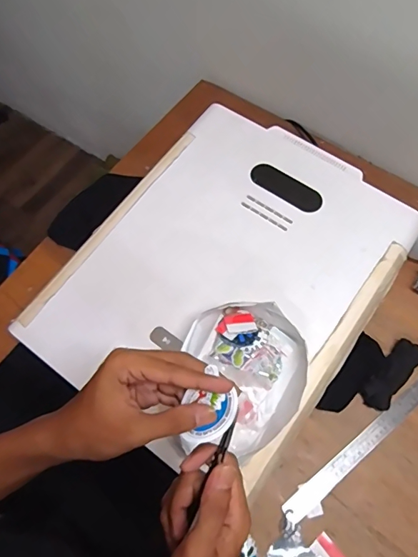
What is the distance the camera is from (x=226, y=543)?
0.327 meters

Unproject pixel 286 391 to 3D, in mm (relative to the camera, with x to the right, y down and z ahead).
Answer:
(100, 145, 549)

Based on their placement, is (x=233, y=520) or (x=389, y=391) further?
(x=389, y=391)

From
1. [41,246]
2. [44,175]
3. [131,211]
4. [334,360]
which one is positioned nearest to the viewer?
[334,360]

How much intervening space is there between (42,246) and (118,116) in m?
1.330

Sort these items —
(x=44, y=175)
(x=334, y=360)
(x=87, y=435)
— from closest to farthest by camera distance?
(x=87, y=435) → (x=334, y=360) → (x=44, y=175)

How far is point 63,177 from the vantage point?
1.898 metres

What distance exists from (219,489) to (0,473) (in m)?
0.177

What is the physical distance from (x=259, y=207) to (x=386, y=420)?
1.325 feet

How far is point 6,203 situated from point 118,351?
1707 millimetres

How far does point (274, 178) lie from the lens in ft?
2.246

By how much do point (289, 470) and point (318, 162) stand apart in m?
0.496

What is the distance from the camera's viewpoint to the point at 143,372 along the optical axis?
341mm

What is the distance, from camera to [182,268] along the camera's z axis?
2.120ft

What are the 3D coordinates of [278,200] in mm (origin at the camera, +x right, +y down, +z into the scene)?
(109, -124, 672)

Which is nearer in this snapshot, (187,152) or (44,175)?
(187,152)

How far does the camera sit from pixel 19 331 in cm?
60.0

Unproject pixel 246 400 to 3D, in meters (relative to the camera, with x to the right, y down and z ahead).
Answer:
(0.047, 0.156, 0.548)

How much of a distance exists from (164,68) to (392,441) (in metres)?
1.640

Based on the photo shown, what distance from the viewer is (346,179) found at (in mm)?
678

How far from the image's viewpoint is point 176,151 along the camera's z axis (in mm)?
712

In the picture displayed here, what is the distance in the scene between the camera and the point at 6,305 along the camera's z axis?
0.786 m

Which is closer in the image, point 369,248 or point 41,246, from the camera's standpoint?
point 369,248
